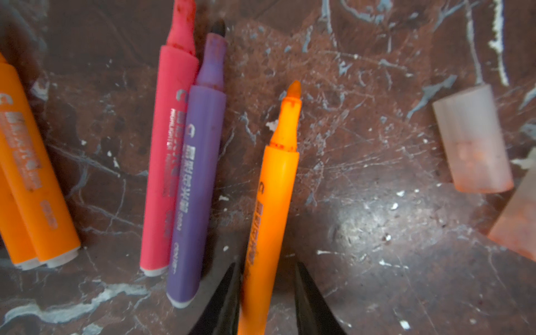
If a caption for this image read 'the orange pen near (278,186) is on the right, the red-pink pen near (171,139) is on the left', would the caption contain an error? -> No
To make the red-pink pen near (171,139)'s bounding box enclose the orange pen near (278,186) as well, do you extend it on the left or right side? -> Right
